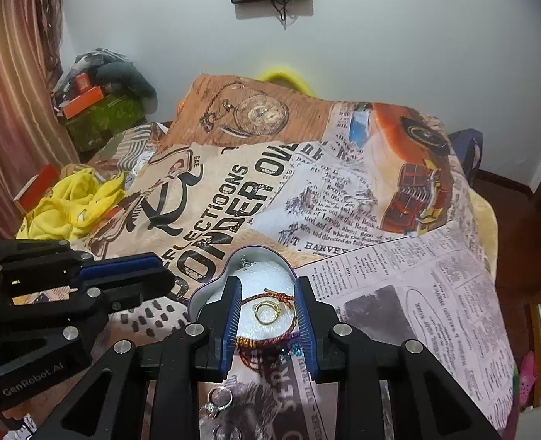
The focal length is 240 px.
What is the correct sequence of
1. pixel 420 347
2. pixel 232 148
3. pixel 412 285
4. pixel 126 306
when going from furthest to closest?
pixel 232 148 → pixel 412 285 → pixel 126 306 → pixel 420 347

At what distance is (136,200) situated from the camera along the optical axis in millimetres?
313

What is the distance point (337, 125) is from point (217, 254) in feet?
1.661

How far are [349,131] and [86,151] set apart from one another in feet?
5.565

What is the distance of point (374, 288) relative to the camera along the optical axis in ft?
0.689

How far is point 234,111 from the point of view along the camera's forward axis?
51.7cm

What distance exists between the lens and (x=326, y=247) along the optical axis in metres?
0.257

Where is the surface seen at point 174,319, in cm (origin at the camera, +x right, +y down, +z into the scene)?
(-8.8, 9.2, 19.3)

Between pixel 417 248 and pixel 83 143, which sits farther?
pixel 83 143

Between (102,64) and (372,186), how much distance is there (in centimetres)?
174.4

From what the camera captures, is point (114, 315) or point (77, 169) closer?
point (114, 315)

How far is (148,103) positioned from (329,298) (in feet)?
5.972

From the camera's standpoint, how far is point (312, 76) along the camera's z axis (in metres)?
1.139

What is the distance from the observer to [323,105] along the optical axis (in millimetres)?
664

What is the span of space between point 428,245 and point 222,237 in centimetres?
24.5

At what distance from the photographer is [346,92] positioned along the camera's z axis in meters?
1.156

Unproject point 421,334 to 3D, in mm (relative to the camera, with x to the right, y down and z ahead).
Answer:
(139, 102, 167)

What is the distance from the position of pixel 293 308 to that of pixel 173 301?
0.118 meters

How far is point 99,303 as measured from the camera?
82 mm

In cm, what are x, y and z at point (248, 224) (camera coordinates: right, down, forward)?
(-2.4, 0.5, 25.8)

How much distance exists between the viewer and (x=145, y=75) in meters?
1.276

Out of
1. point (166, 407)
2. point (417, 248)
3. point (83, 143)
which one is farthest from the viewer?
point (83, 143)

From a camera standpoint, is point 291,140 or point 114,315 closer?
point 114,315
